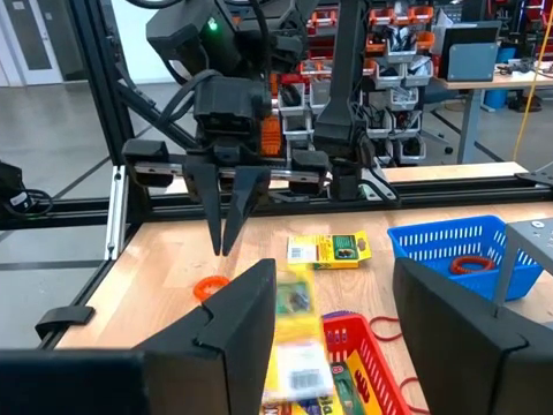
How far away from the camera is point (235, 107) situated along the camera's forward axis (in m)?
0.296

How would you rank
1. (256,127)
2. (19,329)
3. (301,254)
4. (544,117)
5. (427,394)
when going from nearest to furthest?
(427,394)
(256,127)
(301,254)
(19,329)
(544,117)

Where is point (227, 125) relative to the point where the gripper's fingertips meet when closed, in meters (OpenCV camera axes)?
(-0.058, -0.090, 0.216)

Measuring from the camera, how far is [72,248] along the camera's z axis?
2.206 m

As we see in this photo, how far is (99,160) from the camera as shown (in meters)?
3.268

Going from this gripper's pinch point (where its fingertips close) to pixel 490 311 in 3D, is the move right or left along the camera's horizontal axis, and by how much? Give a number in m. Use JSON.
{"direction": "right", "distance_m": 0.024}

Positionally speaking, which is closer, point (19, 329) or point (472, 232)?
point (472, 232)

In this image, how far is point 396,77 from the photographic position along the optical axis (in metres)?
1.970

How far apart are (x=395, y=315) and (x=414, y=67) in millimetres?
1871

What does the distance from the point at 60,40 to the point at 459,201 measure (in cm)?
616.2

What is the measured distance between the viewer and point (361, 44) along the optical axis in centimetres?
56.6

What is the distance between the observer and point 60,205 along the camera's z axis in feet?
2.293

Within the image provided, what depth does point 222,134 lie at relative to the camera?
340mm

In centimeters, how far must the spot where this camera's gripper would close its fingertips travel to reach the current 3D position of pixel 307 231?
48.8

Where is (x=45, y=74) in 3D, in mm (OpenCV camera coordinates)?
(-3240, -1874, 5406)

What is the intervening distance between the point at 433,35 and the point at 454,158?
3.851ft

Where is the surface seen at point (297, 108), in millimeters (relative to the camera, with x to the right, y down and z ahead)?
(124, -558, 2111)

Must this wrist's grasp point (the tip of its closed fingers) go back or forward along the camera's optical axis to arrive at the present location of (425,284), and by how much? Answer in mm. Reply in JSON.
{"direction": "back", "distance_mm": 25}

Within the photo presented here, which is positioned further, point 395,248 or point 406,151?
point 406,151

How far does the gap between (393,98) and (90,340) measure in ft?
6.498

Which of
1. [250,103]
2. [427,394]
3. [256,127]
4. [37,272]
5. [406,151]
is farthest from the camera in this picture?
[406,151]

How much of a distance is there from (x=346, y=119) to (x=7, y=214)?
1.969 feet

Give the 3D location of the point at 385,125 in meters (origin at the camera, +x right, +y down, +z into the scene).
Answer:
(0.649, -0.489, 2.179)

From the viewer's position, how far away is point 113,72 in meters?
0.547

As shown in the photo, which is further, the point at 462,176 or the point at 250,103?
the point at 462,176

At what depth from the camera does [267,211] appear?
645 millimetres

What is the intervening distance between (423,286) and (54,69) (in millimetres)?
6478
